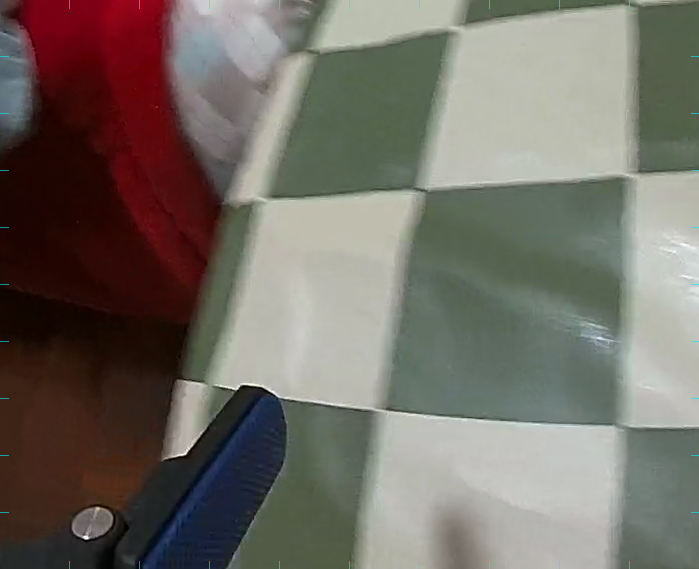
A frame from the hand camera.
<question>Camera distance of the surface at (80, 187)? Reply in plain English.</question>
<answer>From the lens, the surface at (80, 187) is about 18.3 in away.</answer>
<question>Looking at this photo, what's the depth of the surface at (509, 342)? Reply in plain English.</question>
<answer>Seen from the camera, the surface at (509, 342) lies at a depth of 7.0 in.</answer>
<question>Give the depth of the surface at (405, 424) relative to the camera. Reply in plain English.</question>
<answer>Relative to the camera, the surface at (405, 424) sits at a depth of 7.3 in.</answer>
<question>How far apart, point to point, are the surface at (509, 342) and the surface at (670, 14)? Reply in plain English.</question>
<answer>The distance from the surface at (509, 342) to the surface at (670, 14) is 5.3 in.</answer>
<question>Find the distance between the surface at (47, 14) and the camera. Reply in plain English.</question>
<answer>From the lens, the surface at (47, 14) is about 15.3 in away.</answer>
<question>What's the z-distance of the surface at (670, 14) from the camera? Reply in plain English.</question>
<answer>The distance between the lens and the surface at (670, 14) is 7.5 in.</answer>
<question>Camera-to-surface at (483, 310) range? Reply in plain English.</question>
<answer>The surface at (483, 310) sits 7.3 in from the camera.</answer>
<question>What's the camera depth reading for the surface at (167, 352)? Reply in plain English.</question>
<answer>The estimated depth of the surface at (167, 352) from the camera is 36.5 in.</answer>
